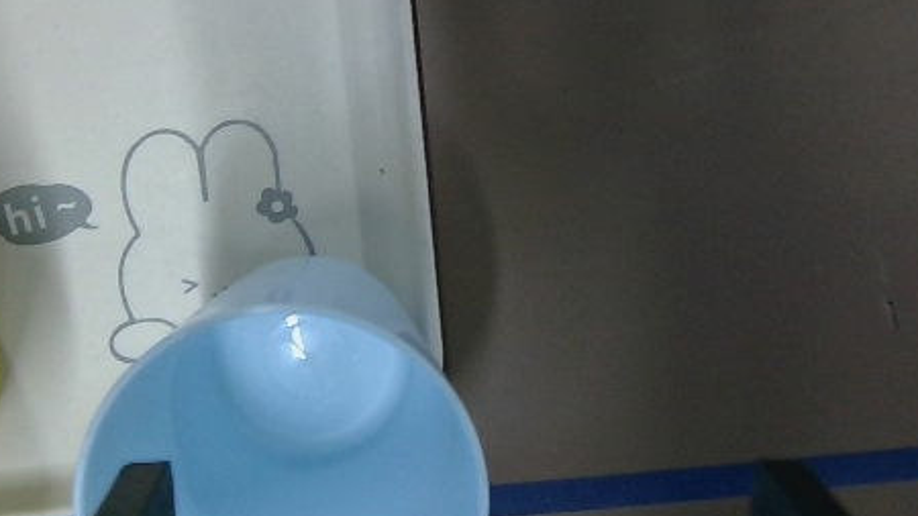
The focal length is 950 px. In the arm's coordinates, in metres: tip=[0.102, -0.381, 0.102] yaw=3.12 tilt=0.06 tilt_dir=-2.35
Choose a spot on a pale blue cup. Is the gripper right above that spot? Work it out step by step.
Pale blue cup: pixel (282, 466)
Spot straight below the gripper: (463, 445)
Error right in the image ≈ -0.040 m
Error up in the image ≈ -0.032 m
Image right, in the arm's axes = (cos(yaw), sin(yaw)) = (cos(3.12), sin(3.12)) = (-1.000, 0.022)
Image up, in the arm's axes = (-sin(yaw), cos(yaw)) = (-0.022, -1.000)
Move = error right × image right + error up × image up = -0.040 × (-1.000, 0.022) + (-0.032) × (-0.022, -1.000) = (0.041, 0.031) m
New position = tip + move = (0.102, -0.381) + (0.041, 0.031) = (0.143, -0.350) m
Distance to move = √(0.041² + 0.031²) = 0.051 m
Lined up (within 0.02 m)? 0.051 ≥ 0.02, so no
